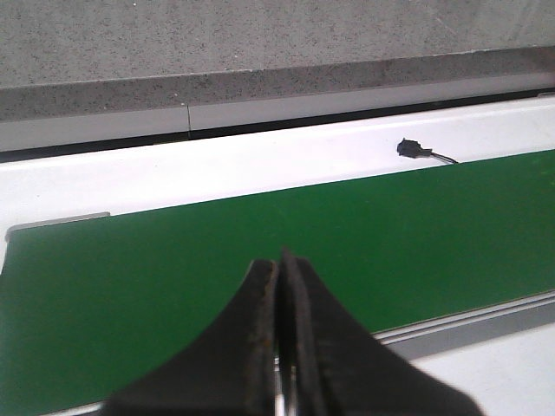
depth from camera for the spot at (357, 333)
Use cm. 7.9 centimetres.
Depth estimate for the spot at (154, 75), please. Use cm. 46.5 centimetres.
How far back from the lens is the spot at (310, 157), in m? 0.535 metres.
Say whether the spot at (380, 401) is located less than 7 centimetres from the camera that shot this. Yes.
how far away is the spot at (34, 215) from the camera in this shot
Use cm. 44.1 centimetres.
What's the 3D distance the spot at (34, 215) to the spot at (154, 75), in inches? 7.5 inches.
